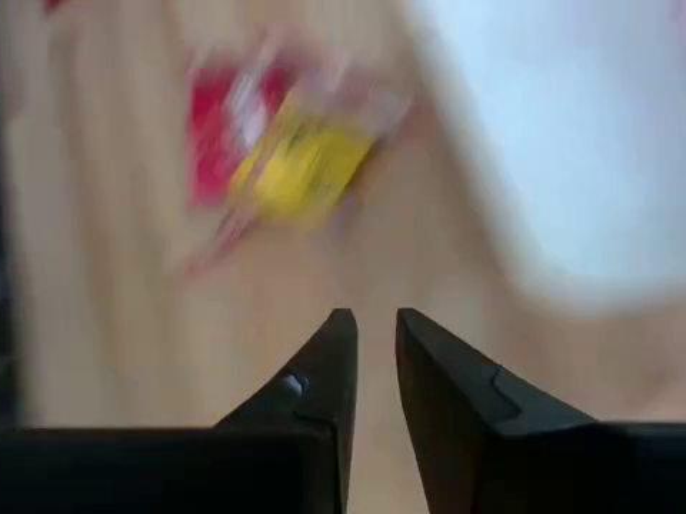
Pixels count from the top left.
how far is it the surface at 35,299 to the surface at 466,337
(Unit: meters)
0.312 m
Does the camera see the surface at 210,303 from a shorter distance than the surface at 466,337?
no
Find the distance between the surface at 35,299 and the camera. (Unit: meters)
0.342 m
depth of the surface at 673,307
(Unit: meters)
0.196 m
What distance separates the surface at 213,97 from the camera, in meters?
0.293 m
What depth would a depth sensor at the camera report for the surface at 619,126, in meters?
0.210 m
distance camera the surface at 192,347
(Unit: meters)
0.285 m
